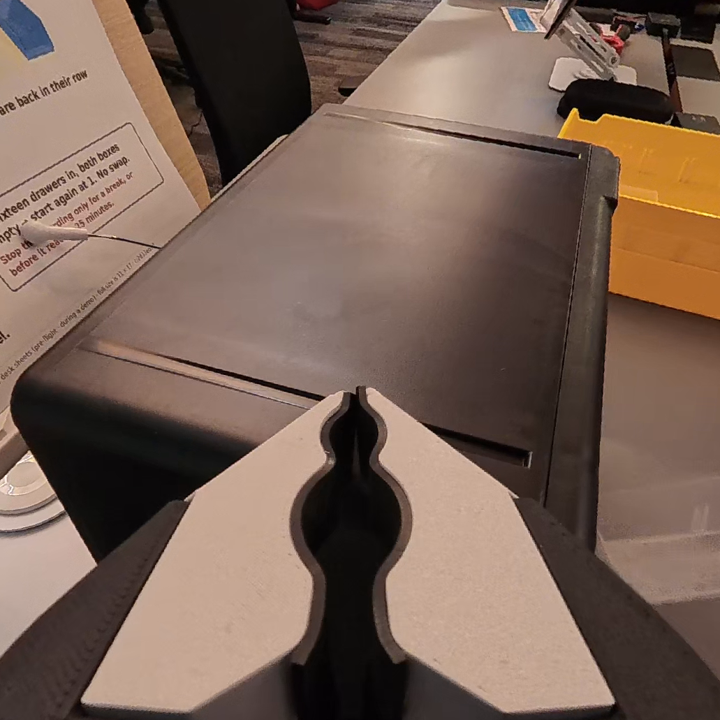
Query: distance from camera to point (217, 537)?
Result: 85 millimetres
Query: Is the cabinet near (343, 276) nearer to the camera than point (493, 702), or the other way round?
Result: point (493, 702)
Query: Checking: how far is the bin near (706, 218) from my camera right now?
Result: 523 millimetres
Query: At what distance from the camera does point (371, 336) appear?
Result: 180 millimetres
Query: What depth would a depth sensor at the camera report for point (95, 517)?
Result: 184 millimetres
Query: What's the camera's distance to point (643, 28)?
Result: 1601 millimetres
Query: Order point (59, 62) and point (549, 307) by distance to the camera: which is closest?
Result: point (549, 307)
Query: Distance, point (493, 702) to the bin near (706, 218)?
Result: 569 millimetres
